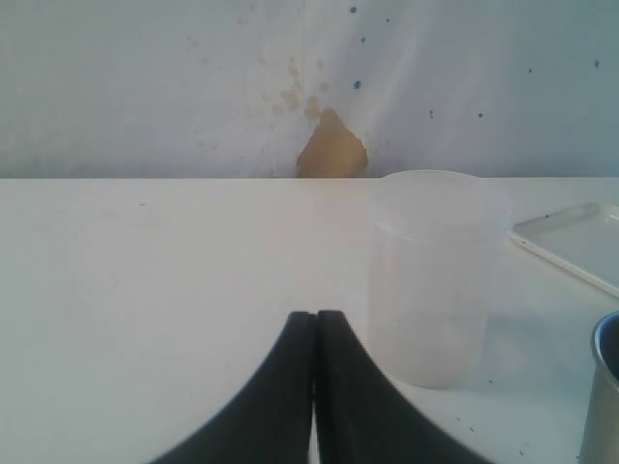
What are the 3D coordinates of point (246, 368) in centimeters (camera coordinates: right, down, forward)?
(-4.3, 10.9, 33.0)

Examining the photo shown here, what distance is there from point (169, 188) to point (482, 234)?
43.7cm

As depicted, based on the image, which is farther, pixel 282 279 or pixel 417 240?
pixel 282 279

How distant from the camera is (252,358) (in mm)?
339

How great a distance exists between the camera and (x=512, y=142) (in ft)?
2.04

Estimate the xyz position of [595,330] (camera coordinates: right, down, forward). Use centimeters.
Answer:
(12.3, 5.1, 20.5)

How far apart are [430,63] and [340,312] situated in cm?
34.3

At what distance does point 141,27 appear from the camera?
1.800 ft

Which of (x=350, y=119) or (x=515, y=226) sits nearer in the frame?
(x=515, y=226)

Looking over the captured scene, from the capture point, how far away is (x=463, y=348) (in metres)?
0.31

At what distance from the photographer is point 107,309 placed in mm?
386

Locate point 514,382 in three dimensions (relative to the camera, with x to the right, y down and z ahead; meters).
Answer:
(0.139, 0.115, 0.324)

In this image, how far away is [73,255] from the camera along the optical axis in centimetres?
45.9

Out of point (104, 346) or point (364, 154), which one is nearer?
point (104, 346)

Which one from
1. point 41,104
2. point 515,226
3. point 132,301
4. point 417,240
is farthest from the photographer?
point 41,104

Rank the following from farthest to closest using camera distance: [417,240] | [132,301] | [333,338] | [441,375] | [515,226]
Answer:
[515,226] → [132,301] → [441,375] → [417,240] → [333,338]

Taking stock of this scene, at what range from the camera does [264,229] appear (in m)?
0.51

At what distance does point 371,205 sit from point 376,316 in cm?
7.9

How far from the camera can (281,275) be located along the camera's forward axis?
1.419 ft

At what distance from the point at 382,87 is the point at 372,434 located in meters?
0.56

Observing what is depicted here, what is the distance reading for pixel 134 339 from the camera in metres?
0.35

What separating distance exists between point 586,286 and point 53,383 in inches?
16.92

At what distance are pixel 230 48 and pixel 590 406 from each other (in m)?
0.49
